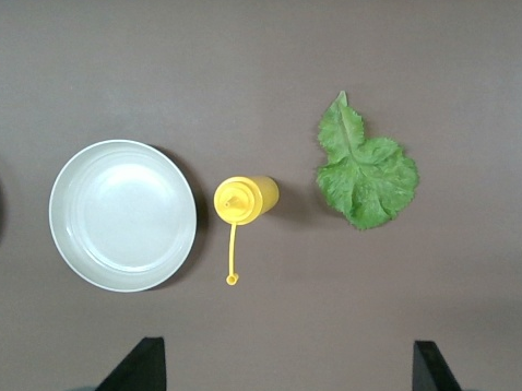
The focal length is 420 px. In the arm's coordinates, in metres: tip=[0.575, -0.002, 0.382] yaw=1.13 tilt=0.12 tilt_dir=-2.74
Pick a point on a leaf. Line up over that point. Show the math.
Leaf: at (367, 180)
Spot straight below the gripper: (335, 230)
Error right in the image ≈ 0.041 m
Error up in the image ≈ 0.063 m
Image right, in the arm's axes = (cos(yaw), sin(yaw)) = (cos(1.13), sin(1.13)) = (0.427, 0.904)
Image up, in the arm's axes = (-sin(yaw), cos(yaw)) = (-0.904, 0.427)
Move = error right × image right + error up × image up = 0.041 × (0.427, 0.904) + 0.063 × (-0.904, 0.427) = (-0.039, 0.064) m
New position = tip + move = (0.575, -0.002) + (-0.039, 0.064) = (0.536, 0.062) m
Length of the move = √((-0.039)² + 0.064²) = 0.075 m
Lined up already (within 0.02 m)? 0.075 ≥ 0.02, so no
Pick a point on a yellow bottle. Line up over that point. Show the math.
Yellow bottle: at (244, 199)
Spot straight below the gripper: (335, 230)
Error right in the image ≈ -0.079 m
Error up in the image ≈ 0.049 m
Image right, in the arm's axes = (cos(yaw), sin(yaw)) = (cos(1.13), sin(1.13)) = (0.427, 0.904)
Image up, in the arm's axes = (-sin(yaw), cos(yaw)) = (-0.904, 0.427)
Move = error right × image right + error up × image up = -0.079 × (0.427, 0.904) + 0.049 × (-0.904, 0.427) = (-0.078, -0.050) m
New position = tip + move = (0.575, -0.002) + (-0.078, -0.050) = (0.497, -0.052) m
Length of the move = √((-0.078)² + (-0.050)²) = 0.093 m
Lined up already (within 0.02 m)? 0.093 ≥ 0.02, so no
